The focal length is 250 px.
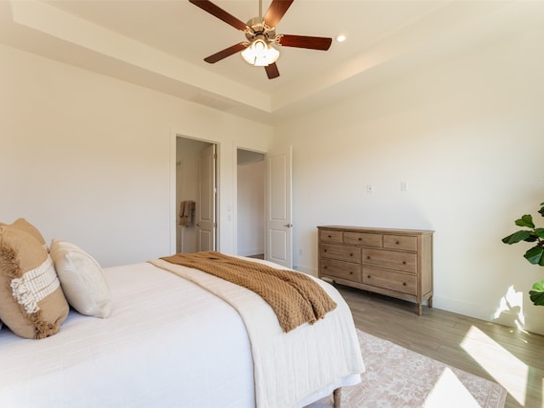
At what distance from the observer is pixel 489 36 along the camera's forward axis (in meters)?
2.47

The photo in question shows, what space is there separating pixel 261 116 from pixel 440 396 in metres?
4.09

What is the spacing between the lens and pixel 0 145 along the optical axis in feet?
8.09

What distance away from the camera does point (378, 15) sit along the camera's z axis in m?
2.50

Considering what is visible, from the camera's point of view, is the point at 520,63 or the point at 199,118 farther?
the point at 199,118

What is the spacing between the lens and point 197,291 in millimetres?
1375

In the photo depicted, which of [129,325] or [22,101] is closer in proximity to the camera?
[129,325]

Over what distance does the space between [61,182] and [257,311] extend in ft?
9.34

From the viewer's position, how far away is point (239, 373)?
42.0 inches

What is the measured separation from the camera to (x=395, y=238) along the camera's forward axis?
2.88m

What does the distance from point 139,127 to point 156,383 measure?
3.24 m

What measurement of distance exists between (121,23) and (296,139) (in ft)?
9.44

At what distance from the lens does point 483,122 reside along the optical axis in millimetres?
2638

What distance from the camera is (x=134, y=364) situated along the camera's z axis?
86 cm

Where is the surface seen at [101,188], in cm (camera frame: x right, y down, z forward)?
(-204, -18, 304)

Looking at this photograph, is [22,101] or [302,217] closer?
[22,101]

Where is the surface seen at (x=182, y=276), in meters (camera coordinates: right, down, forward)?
(-0.59, 0.48, 1.67)

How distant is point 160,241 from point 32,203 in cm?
138

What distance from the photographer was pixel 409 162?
3.17 meters

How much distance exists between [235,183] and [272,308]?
132 inches

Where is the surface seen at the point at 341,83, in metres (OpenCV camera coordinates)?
(0.91, -1.56, 3.30)

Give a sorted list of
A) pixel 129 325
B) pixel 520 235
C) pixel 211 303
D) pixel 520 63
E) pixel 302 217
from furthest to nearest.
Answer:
pixel 302 217 → pixel 520 63 → pixel 520 235 → pixel 211 303 → pixel 129 325

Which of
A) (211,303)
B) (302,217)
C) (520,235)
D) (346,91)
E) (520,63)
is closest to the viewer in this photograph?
(211,303)
